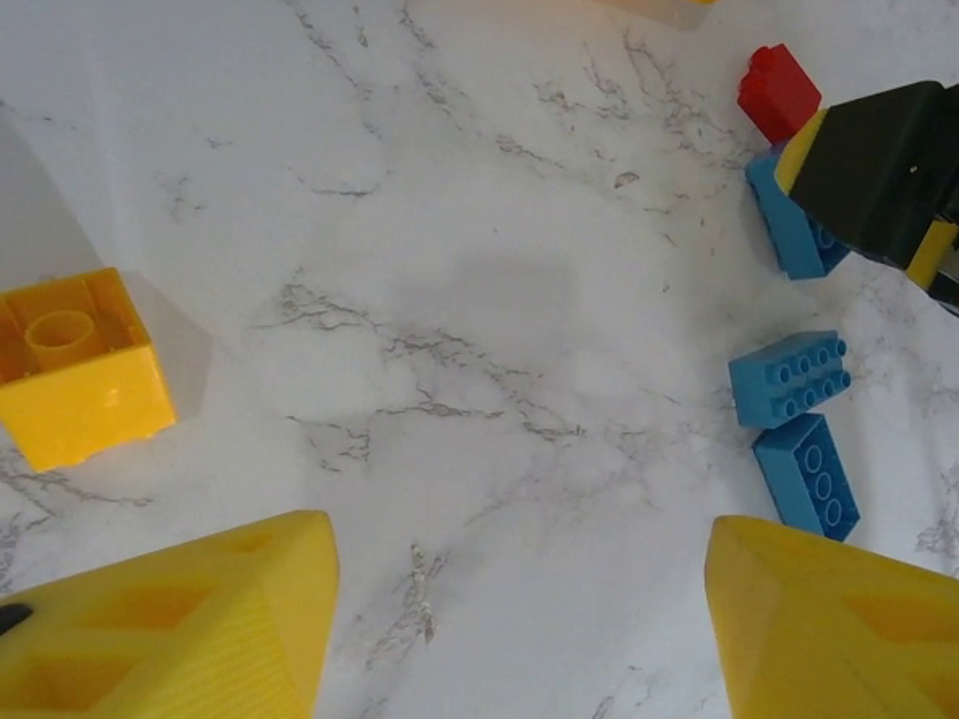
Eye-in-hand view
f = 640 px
[request] Is the yellow lego at (x=85, y=391) beyond where the jaws end up after a 80 millimetres advance along their pointing direction?
[A] Yes [B] No
[reply] [B]
[request] Is the yellow lego at (x=85, y=391) to the gripper's left or to its right?
[A] right [B] left
[reply] [B]
